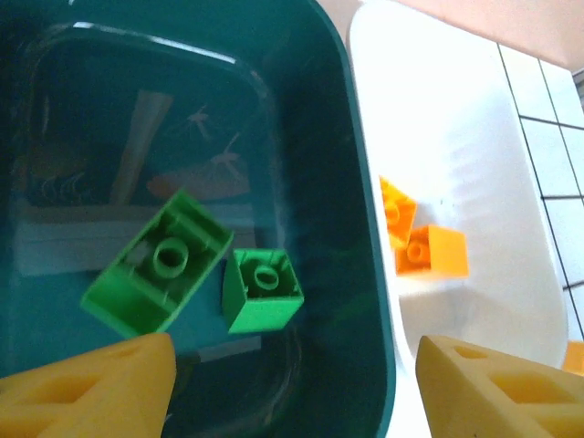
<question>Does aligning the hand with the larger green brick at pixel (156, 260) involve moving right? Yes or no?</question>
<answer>no</answer>
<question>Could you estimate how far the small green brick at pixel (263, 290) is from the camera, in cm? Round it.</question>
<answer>roughly 18 cm</answer>
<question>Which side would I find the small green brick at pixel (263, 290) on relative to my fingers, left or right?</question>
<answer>left</answer>
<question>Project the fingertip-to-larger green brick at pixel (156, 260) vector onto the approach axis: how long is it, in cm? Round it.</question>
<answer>roughly 5 cm</answer>
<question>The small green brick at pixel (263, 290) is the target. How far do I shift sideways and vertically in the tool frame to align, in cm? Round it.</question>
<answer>left 2 cm / down 4 cm</answer>
